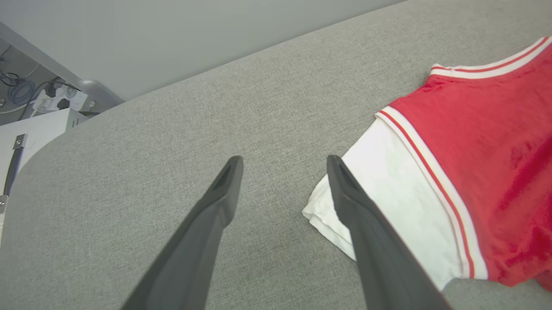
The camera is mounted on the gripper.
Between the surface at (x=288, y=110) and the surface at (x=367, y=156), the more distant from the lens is the surface at (x=288, y=110).
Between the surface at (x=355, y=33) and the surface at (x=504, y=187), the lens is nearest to the surface at (x=504, y=187).
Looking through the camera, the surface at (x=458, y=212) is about 170 mm away.
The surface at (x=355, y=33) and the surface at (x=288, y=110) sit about 151 mm from each other.
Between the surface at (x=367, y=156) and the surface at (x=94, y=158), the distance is 299 mm.
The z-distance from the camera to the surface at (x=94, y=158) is 237 mm.
